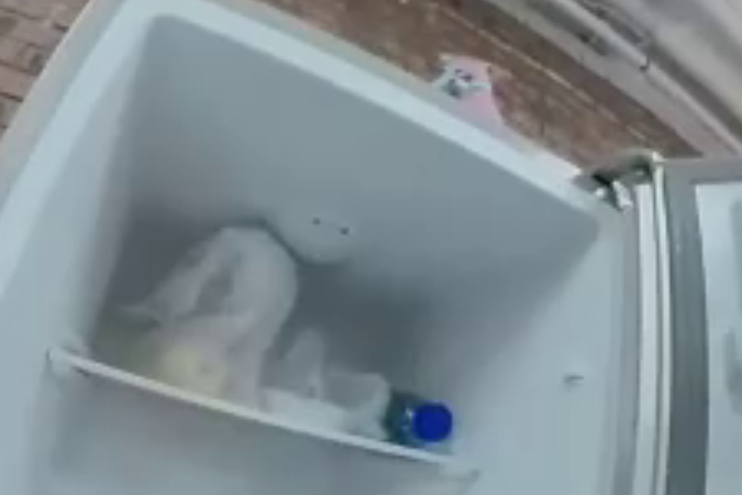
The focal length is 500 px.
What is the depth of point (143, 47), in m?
0.316
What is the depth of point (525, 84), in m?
1.335
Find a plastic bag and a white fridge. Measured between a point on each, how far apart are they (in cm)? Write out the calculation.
Plastic bag: at (216, 315), depth: about 51.8 cm
White fridge: at (641, 367), depth: about 35.6 cm
Offset in the image plane: about 37.2 cm
Depth offset = 51.8 - 35.6 = 16.2 cm
Total distance = sqrt(offset in the image plane^2 + depth offset^2) = sqrt(37.2^2 + 16.2^2) = 40.6 cm
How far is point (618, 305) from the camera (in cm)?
40.2
